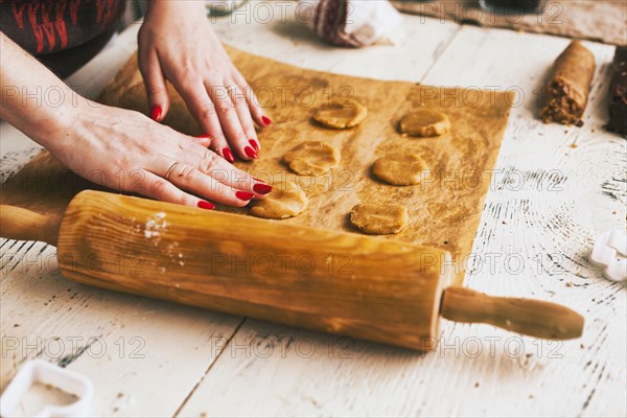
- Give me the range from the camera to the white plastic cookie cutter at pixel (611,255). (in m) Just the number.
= 0.873
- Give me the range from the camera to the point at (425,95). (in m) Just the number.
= 1.097
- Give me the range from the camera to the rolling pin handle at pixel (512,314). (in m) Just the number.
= 0.771
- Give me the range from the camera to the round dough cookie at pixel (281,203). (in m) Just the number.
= 0.927
